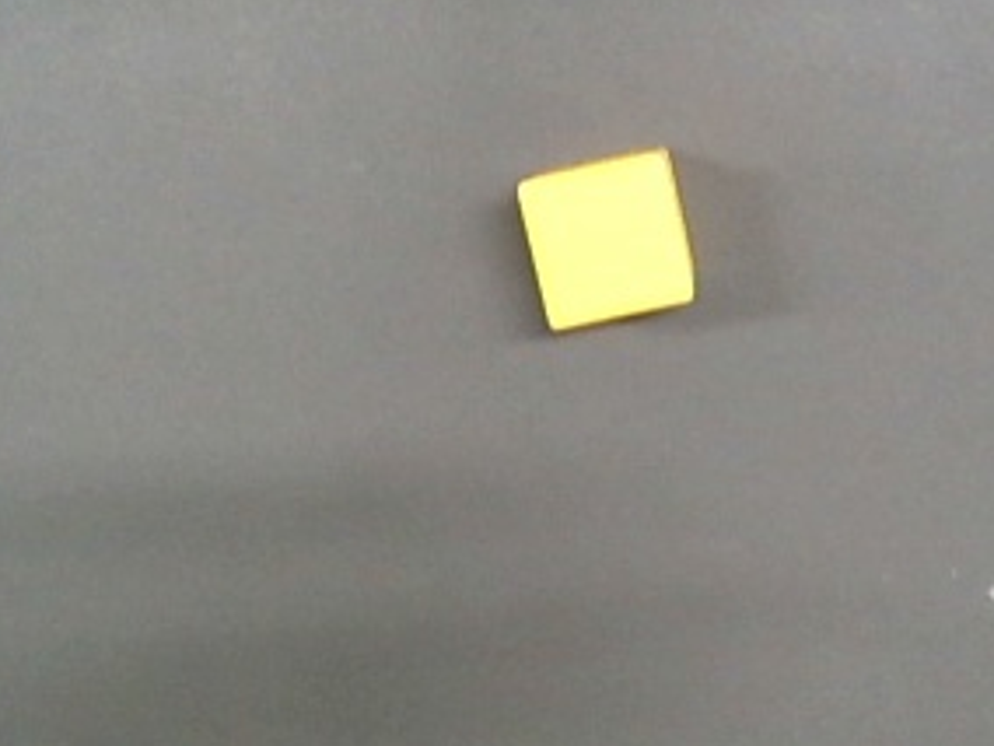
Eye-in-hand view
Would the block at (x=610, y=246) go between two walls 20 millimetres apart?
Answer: No
